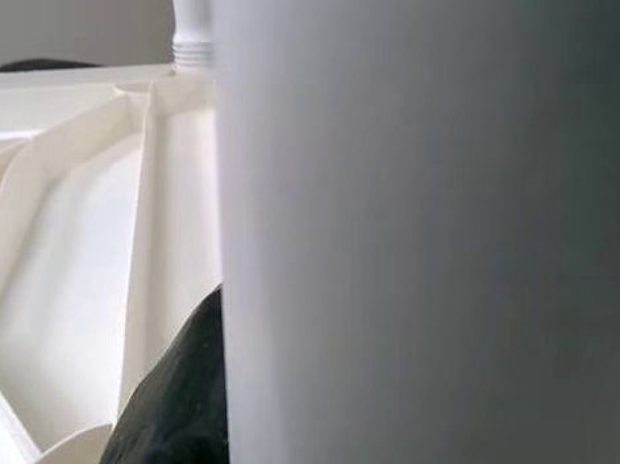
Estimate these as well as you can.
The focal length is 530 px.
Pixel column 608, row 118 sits 44 millimeters from the camera.
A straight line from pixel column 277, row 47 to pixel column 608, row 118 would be 39 millimeters long.
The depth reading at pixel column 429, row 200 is 49 millimeters.
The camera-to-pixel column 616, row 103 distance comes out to 44 millimeters.
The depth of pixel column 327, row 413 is 56 millimeters.
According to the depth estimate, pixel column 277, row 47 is 65 millimeters from the camera.
